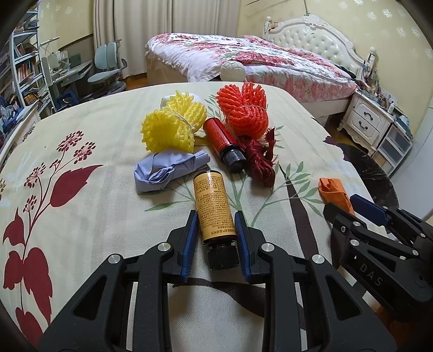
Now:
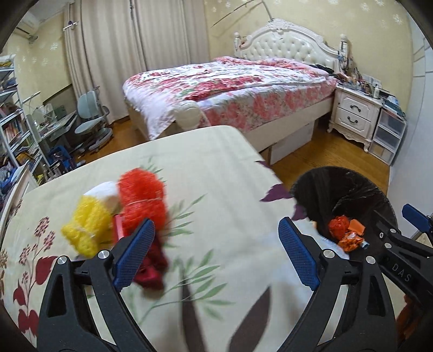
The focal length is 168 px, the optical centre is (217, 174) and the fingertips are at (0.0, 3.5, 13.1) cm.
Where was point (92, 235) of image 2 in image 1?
[192, 127]
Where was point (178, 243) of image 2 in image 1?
[275, 153]
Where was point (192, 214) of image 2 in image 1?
[279, 135]
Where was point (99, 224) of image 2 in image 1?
[200, 120]
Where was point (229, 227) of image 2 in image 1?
[308, 150]
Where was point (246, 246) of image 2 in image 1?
[323, 165]
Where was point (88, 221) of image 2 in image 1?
[188, 114]
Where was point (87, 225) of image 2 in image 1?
[187, 116]
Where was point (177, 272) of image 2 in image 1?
[281, 174]
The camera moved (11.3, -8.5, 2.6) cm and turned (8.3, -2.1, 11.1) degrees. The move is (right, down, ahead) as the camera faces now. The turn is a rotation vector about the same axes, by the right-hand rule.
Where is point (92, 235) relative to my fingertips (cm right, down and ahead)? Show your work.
Match in image 1: (192, 127)
Lens distortion: too large to triangulate
Estimated depth ≈ 13.7 cm
Right of the camera ≈ -13.8 cm
Down from the camera ≈ 6.7 cm
From the fingertips = (right, down, depth) − fingertips = (-13.8, 6.7, 13.7) − (0.0, 3.5, 13.1) = (-13.8, 3.2, 0.6) cm
Between the fingers? no
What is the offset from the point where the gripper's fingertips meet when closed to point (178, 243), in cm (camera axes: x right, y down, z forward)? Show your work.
Match in image 1: (275, 153)
Lens distortion: small
Corrected for the turn = (275, 153) rotated by (-8.3, 2.1, -11.1) degrees = (278, 166)
Disparity in x = 278 − 178 = 100 px
Pixels from centre = 278 − 217 = 61 px
Depth = (focal length × move right − pixels from centre × move ahead) / disparity = (168 × 11.3 − 61 × 2.6) / 100 = (1898.4 − 158.6) / 100 = 1739.8 / 100 = 17.4 cm
Right of the camera ≈ -4.3 cm
Down from the camera ≈ 7.8 cm
From the fingertips = (right, down, depth) − fingertips = (-4.3, 7.8, 17.4) − (0.0, 3.5, 13.1) = (-4.3, 4.3, 4.3) cm
Between the fingers? no
